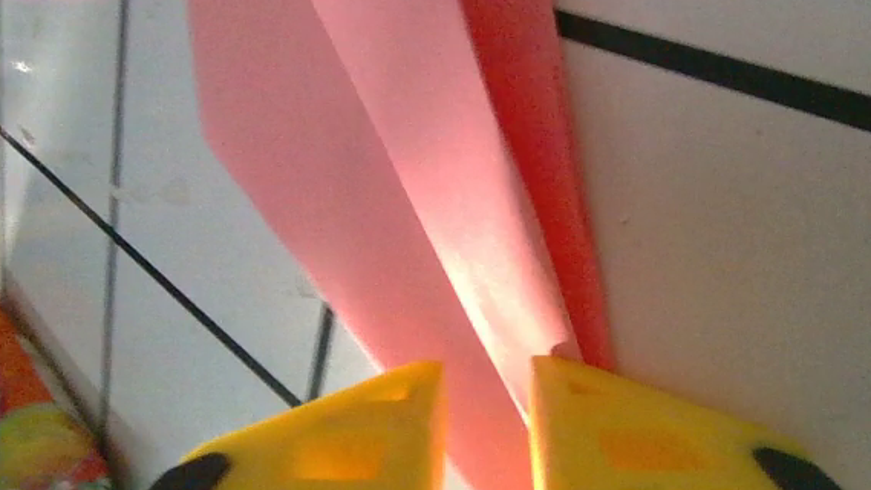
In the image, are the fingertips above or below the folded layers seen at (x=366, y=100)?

The fingertips appear below the folded layers seen at (x=366, y=100) in the image.

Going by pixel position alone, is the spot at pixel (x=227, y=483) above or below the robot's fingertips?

The spot at pixel (x=227, y=483) appears below the robot's fingertips in the photo.

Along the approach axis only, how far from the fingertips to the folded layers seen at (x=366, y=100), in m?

Still 0.040 m.

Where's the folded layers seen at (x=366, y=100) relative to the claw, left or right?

left

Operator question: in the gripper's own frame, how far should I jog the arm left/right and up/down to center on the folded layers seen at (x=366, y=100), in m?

Go 0.022 m to the left and 0.032 m up.

